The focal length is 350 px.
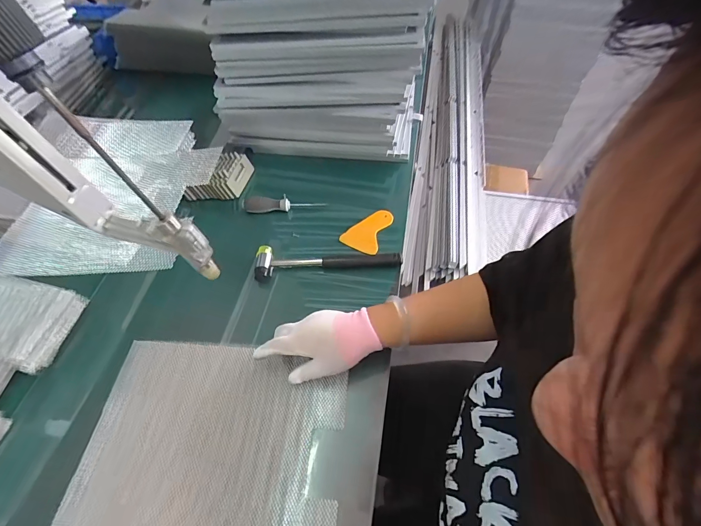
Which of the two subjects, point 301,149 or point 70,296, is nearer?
point 70,296

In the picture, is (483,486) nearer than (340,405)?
Yes

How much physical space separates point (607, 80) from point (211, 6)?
134.7 cm

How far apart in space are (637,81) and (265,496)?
168.5cm

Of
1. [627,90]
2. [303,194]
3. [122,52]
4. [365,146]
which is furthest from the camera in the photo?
[627,90]

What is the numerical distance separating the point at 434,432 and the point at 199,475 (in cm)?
46.2

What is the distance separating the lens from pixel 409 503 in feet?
2.220

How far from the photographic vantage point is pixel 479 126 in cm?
104.9

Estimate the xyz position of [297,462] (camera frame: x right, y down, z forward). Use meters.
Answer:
(-0.068, 0.254, 0.448)

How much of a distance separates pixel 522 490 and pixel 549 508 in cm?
2.0

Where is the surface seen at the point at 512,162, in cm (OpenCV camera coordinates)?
(74.1, -45.9, 160.2)

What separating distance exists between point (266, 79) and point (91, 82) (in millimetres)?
628

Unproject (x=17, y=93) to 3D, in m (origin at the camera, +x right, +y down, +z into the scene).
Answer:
(-0.721, -0.366, 0.761)

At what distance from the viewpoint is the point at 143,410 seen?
1.592ft

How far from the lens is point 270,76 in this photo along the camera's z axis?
0.596 meters

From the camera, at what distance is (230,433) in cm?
48.1

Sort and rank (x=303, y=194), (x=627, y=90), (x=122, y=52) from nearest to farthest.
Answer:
(x=303, y=194)
(x=122, y=52)
(x=627, y=90)

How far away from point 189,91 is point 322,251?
0.614 meters

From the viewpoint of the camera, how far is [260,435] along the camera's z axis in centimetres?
47.7

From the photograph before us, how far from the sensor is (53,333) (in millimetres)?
490

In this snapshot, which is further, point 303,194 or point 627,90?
point 627,90

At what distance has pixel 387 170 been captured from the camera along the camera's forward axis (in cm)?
73.4

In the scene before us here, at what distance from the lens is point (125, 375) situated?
50.4 cm
